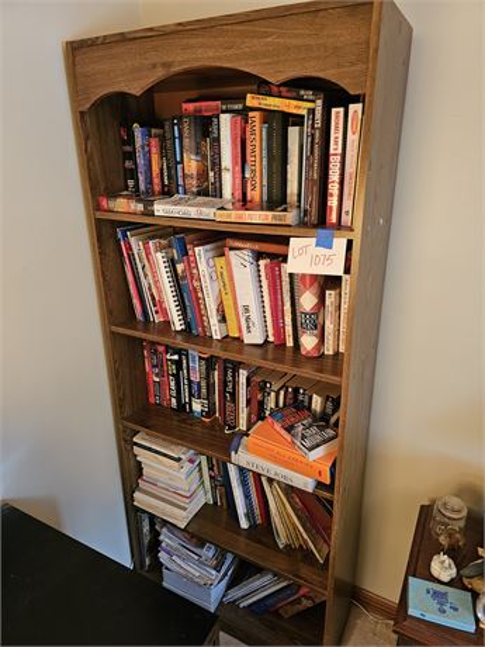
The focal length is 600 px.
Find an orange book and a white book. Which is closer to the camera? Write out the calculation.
Orange book: at (255, 156), depth ~ 133.5 cm
White book: at (350, 163), depth ~ 120.2 cm
Depths: 120.2 < 133.5
Closer to the camera: white book
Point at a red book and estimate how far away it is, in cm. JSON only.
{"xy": [335, 166], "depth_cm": 121.6}
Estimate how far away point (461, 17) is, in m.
1.234
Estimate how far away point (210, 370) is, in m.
1.622
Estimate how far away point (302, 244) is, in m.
1.252
